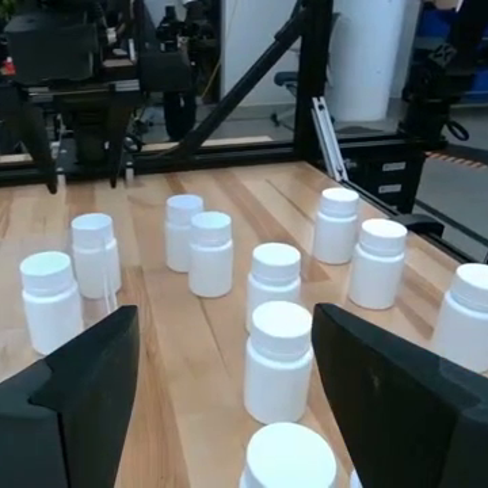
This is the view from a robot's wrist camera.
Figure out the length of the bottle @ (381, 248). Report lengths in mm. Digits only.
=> 76
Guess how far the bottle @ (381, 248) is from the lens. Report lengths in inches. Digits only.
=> 14.0
